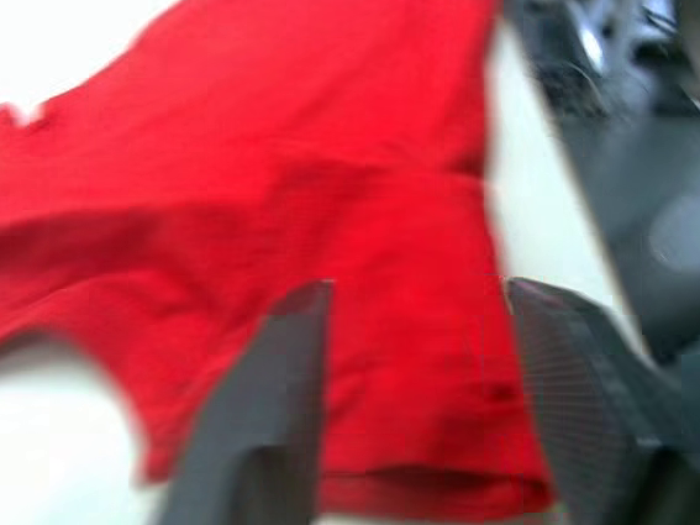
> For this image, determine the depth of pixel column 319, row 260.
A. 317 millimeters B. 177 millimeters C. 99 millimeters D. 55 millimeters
B
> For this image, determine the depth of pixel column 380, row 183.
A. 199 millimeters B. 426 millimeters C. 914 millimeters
A
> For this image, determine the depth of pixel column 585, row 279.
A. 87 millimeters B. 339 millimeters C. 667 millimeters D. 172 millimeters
D
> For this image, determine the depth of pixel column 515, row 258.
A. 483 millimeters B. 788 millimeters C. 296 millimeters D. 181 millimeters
D
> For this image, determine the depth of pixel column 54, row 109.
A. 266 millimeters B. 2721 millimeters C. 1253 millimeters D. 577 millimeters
A
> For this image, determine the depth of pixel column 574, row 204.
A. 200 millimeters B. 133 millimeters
A
